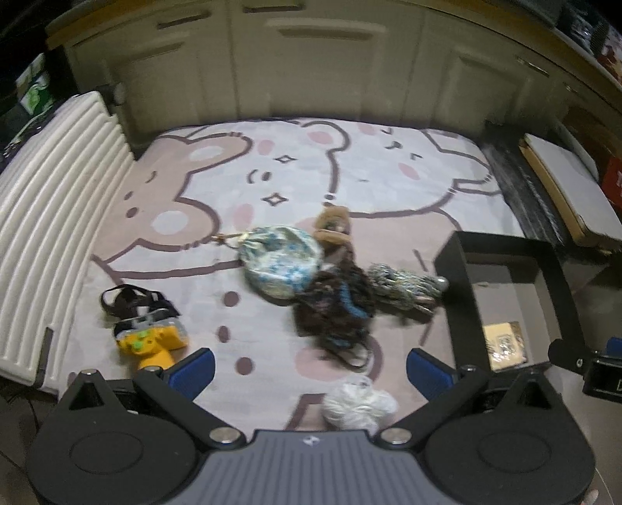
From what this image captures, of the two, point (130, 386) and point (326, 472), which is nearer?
point (326, 472)

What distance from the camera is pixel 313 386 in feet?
0.863

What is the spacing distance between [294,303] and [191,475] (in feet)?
0.870

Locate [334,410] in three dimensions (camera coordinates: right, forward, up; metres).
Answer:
(0.018, 0.235, -0.134)

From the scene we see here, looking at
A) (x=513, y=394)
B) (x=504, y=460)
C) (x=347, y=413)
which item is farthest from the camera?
(x=347, y=413)

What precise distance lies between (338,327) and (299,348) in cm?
4.7

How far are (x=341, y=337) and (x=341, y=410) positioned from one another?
2.84 inches

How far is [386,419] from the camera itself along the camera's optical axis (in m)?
0.235

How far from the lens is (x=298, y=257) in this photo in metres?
0.313

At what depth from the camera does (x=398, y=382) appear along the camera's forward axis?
270mm

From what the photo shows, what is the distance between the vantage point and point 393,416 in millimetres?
240

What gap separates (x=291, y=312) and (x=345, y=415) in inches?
4.83

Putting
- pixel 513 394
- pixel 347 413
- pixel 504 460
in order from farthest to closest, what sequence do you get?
pixel 347 413 → pixel 513 394 → pixel 504 460

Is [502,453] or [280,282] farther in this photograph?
[280,282]

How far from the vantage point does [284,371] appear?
26.9cm

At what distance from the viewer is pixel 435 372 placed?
0.093 m

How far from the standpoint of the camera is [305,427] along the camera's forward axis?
0.784 ft

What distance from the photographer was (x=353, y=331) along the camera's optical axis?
0.907ft

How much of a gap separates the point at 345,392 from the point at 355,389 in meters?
0.010

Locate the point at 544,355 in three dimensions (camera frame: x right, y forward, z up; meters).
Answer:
(0.315, 0.278, -0.125)

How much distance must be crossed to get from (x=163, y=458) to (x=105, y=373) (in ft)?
0.919

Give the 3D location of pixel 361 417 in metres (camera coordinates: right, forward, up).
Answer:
(0.043, 0.229, -0.139)

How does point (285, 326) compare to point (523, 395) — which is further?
point (285, 326)
